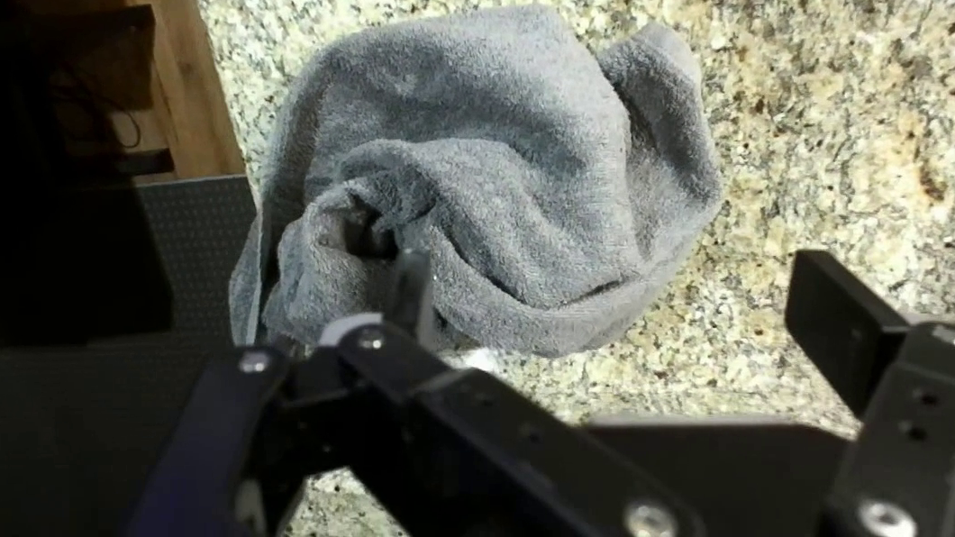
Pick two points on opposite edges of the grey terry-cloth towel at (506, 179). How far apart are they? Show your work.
Real size ≈ 33.3 cm
Opposite edges: (261, 170), (722, 188)
Size in pixels = √((722 - 261)² + (188 - 170)²) = 461 px
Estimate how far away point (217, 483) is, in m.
0.082
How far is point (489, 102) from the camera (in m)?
0.419
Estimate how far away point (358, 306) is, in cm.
45.9
